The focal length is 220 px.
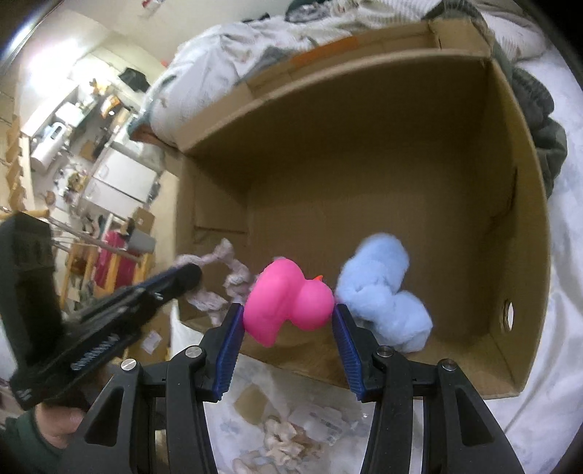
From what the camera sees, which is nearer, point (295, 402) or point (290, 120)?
point (290, 120)

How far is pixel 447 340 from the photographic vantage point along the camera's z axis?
0.466ft

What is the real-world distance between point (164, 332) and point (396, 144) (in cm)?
131.5

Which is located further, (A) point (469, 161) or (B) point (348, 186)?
(B) point (348, 186)

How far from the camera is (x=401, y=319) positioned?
0.11 metres

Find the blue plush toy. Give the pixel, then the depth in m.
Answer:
(382,288), 0.111 m

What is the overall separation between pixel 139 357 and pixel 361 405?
3.841ft

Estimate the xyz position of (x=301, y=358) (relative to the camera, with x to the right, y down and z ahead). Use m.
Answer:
(0.008, 0.072, 0.139)

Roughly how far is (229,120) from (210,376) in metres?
0.18

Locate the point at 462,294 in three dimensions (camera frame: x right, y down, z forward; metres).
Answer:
(0.144, 0.034, 0.143)

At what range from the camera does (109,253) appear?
56.53 inches

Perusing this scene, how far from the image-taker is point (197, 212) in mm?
221

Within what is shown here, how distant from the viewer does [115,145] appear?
70.65 inches

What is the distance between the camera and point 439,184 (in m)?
0.15

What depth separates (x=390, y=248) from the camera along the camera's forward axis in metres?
0.13

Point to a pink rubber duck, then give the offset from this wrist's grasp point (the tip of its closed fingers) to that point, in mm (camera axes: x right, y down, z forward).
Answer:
[288,303], offset (-2, -13, -24)

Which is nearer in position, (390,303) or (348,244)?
(390,303)

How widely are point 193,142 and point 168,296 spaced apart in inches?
5.89

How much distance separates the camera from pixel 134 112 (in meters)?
1.98
